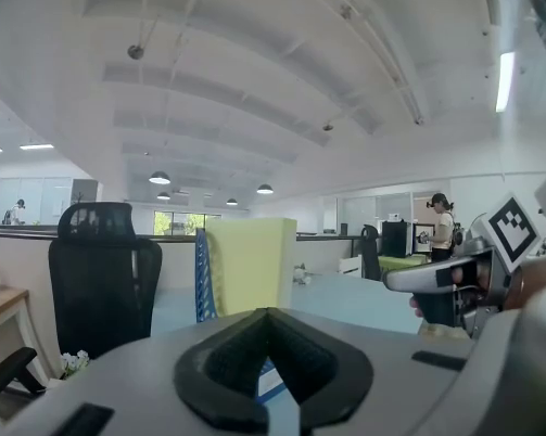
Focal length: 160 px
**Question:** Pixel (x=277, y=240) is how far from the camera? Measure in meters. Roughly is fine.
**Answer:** 0.2m.

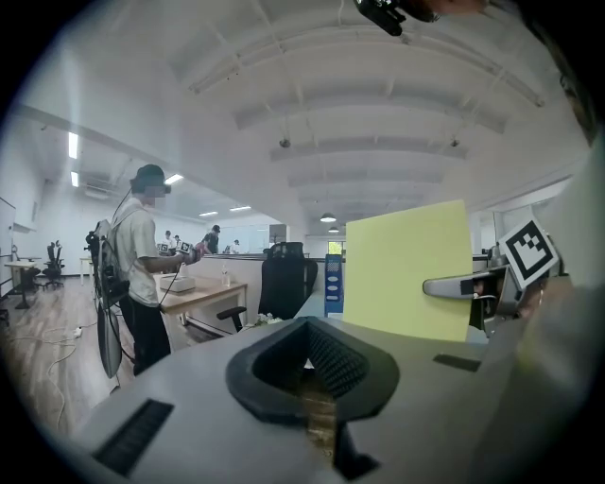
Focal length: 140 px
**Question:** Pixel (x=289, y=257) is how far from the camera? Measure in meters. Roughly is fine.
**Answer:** 1.1m.

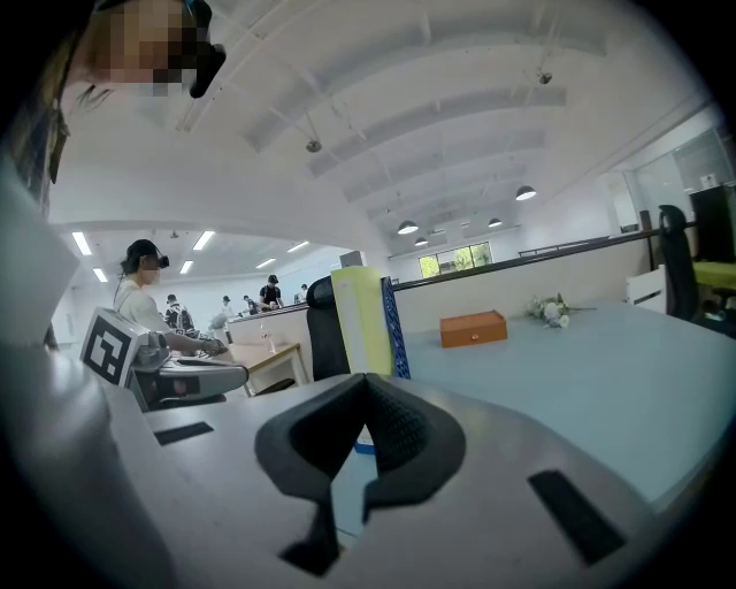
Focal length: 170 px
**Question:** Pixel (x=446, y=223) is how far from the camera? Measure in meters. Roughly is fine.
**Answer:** 5.6m.

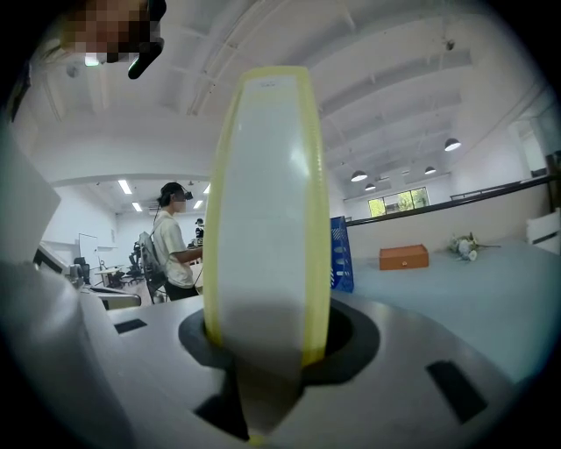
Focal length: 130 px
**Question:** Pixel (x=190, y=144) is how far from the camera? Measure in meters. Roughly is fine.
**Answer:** 2.1m.

